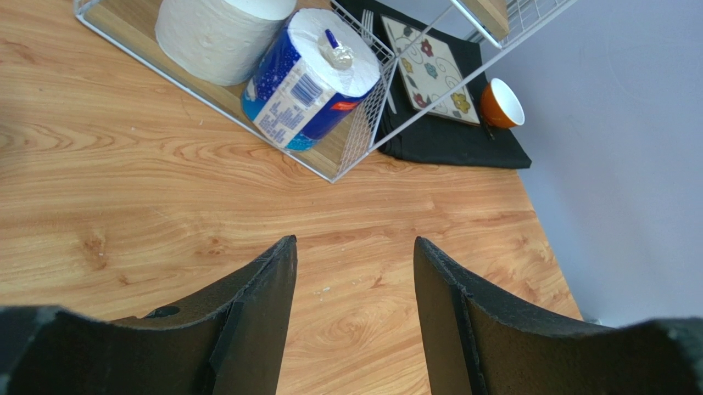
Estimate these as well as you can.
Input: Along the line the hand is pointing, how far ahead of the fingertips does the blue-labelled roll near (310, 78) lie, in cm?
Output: Roughly 21 centimetres
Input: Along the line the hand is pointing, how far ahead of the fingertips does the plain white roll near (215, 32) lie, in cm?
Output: Roughly 24 centimetres
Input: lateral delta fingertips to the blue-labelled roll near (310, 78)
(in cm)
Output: Left 4 centimetres
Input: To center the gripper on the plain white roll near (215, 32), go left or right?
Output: Left
